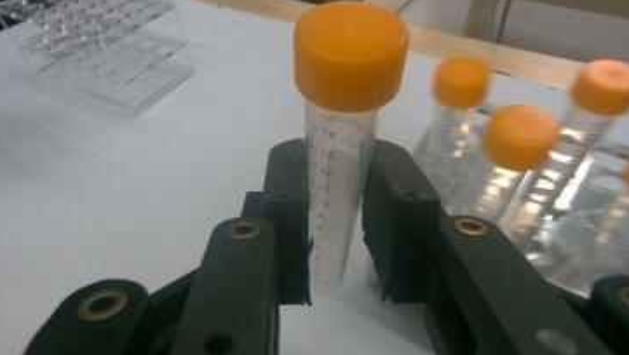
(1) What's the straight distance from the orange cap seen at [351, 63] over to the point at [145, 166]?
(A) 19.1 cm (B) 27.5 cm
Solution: B
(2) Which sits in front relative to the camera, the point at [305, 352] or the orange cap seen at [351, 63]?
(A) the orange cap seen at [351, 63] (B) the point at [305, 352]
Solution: A
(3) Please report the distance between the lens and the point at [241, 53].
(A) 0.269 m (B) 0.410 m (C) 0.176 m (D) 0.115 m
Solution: B
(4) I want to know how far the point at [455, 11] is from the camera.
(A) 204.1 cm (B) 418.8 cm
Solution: A
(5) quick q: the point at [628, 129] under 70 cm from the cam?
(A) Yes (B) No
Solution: A
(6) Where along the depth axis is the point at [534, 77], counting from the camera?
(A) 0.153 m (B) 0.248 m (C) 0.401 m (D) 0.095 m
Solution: C
